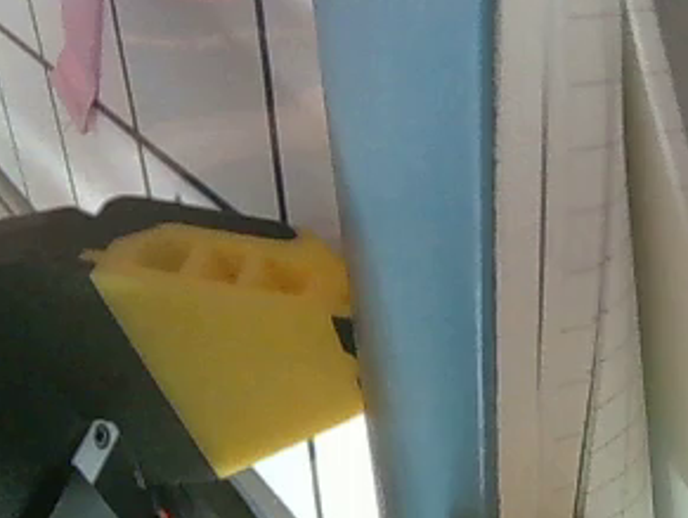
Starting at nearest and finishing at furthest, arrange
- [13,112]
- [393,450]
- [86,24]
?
[393,450], [86,24], [13,112]

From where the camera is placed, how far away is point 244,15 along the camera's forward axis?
20.9 cm

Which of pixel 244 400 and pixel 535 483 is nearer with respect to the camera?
pixel 535 483

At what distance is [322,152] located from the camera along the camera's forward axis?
7.76 inches

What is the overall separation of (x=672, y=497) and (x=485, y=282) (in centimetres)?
4.0

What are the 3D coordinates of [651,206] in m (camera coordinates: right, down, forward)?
(0.026, -0.004, 0.076)

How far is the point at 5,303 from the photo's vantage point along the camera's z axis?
0.611ft

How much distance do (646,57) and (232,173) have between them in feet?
0.604

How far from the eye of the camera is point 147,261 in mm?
185

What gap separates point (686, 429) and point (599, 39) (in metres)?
0.041

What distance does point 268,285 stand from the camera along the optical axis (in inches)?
7.11

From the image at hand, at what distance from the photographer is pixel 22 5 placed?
0.385m

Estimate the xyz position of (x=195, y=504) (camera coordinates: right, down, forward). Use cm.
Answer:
(-5.4, 9.2, 36.2)

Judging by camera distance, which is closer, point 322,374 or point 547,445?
point 547,445

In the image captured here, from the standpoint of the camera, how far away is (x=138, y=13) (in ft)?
0.886

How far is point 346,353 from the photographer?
17.7cm

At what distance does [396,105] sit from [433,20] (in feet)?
0.057

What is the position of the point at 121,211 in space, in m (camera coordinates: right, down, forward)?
(-0.043, -0.010, 0.196)

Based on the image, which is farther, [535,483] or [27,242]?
[27,242]

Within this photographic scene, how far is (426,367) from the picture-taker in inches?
3.82

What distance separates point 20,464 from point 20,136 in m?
0.322

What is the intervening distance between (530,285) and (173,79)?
0.667 ft

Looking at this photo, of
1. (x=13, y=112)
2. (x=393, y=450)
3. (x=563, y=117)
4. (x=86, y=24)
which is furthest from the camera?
(x=13, y=112)
